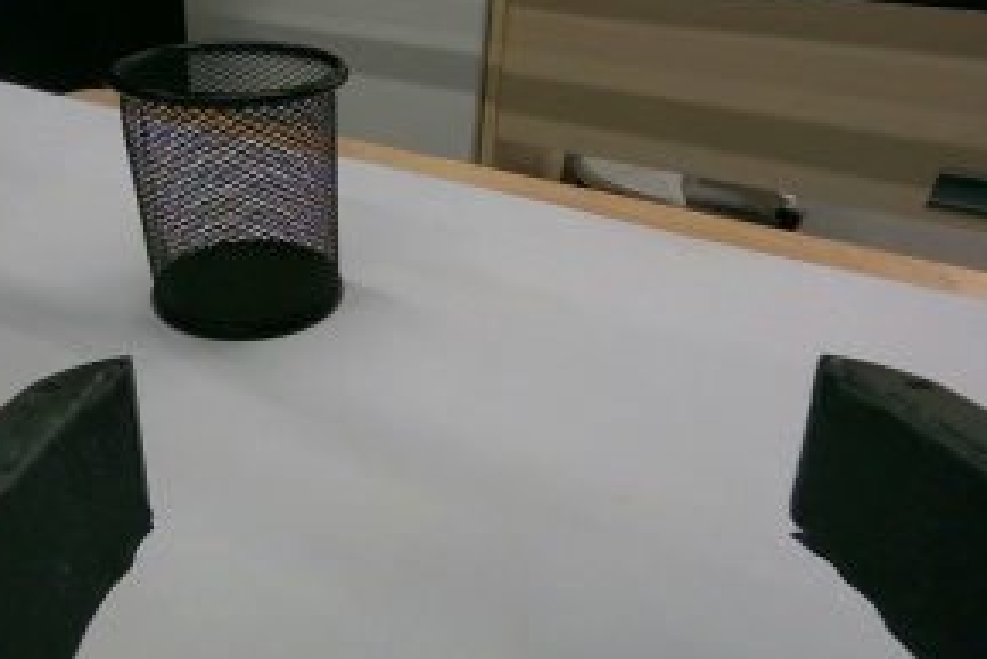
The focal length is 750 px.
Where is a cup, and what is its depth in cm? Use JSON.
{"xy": [233, 189], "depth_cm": 26.7}
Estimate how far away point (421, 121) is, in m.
1.574
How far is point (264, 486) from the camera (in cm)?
22.9
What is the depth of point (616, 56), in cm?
136.4
